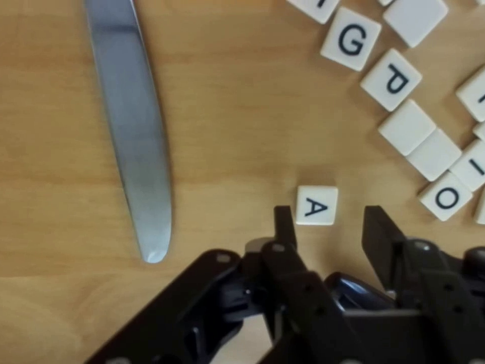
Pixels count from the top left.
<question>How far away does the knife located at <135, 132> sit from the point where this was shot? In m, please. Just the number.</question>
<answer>0.159</answer>
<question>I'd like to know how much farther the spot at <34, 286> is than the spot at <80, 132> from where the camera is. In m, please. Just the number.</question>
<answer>0.031</answer>
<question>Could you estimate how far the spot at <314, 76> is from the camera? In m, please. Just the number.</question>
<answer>0.152</answer>
